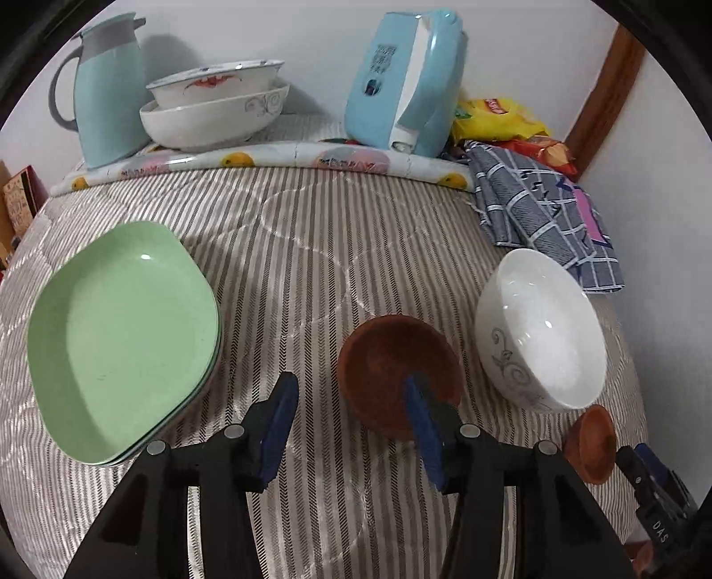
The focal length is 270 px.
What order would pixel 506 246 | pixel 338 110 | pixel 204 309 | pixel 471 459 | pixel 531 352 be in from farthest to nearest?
pixel 338 110, pixel 506 246, pixel 531 352, pixel 204 309, pixel 471 459

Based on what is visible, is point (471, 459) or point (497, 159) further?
point (497, 159)

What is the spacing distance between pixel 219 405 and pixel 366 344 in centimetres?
9.4

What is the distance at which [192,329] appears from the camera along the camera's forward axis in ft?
0.469

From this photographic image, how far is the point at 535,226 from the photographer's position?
0.213 meters

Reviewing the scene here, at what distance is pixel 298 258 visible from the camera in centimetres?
20.3

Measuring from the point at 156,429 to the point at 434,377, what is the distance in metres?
0.153

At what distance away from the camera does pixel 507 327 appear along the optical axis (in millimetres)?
130

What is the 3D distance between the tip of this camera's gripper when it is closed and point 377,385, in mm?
28

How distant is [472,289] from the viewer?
221 mm

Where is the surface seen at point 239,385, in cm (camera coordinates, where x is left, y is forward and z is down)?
(6.6, 14.8, 4.5)

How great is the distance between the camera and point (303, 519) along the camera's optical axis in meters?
0.116

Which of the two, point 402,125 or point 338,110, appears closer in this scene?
point 402,125

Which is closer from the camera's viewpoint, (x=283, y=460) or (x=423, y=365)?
(x=283, y=460)

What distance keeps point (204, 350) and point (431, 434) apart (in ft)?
0.354

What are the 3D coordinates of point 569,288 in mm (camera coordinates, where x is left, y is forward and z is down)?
(-181, 174, -18)

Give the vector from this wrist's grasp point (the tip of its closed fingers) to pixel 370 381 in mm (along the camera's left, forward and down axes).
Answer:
(-11, 21, 5)

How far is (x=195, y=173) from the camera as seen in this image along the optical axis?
23.9 cm

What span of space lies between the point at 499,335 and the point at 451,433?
8.2 centimetres

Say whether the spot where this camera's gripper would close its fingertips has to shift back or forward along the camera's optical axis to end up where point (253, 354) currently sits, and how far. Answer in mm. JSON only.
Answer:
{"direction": "forward", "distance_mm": 30}

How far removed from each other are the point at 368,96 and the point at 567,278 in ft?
0.939

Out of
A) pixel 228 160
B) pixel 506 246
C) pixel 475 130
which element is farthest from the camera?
pixel 475 130

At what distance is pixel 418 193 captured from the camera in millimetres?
279

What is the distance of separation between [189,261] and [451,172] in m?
0.284

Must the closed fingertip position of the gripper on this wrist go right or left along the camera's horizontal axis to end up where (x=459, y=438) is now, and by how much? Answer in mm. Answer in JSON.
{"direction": "right", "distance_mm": 33}

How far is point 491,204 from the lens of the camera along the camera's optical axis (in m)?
0.255

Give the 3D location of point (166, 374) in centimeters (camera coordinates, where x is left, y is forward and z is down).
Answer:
(10.9, 13.1, 3.8)
